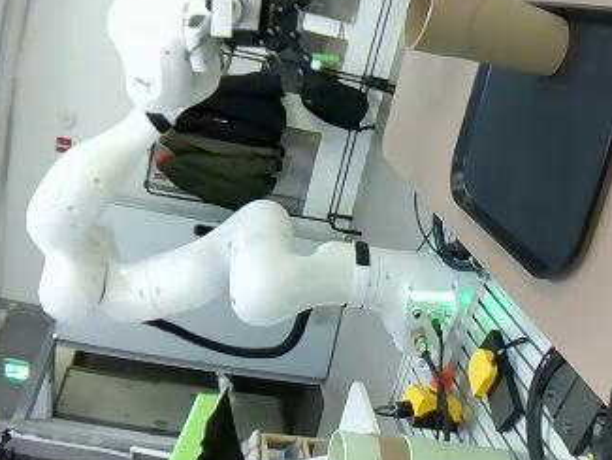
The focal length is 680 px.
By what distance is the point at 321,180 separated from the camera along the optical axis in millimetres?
4721

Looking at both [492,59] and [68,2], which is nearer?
[492,59]

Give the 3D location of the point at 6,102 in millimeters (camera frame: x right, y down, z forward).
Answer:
(-2044, -835, 4275)

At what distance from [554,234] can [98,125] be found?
14.174 feet

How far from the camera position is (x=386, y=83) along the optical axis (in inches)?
175.62

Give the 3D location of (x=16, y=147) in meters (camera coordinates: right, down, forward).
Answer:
(-2.079, -0.565, 4.555)

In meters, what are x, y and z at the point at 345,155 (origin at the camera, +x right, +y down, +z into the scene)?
(0.268, -0.512, 4.673)

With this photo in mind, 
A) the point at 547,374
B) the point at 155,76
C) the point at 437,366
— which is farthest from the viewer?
the point at 437,366

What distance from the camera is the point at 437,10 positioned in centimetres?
60.5

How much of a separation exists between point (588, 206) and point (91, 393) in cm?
542.0

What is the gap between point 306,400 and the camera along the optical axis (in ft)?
16.739

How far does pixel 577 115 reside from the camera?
0.611 metres

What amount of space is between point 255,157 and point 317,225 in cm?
77.0

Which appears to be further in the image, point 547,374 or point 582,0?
point 547,374

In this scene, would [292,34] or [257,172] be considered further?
[257,172]

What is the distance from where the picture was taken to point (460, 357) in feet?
3.561

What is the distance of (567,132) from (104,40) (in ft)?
13.951

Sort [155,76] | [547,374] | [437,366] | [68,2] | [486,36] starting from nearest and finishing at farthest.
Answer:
[486,36], [547,374], [155,76], [437,366], [68,2]

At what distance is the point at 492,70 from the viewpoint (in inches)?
32.32

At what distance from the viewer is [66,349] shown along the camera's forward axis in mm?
5238

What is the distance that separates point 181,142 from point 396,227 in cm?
145.0

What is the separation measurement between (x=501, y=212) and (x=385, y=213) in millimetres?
3507

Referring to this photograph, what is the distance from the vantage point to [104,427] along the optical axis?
540.9cm
